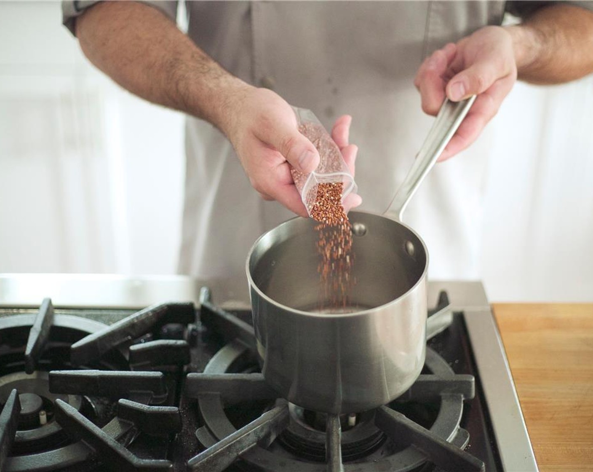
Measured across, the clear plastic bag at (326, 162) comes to 2 inches.
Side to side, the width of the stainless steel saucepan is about 6 inches.
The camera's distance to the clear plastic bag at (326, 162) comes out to 41 inches.
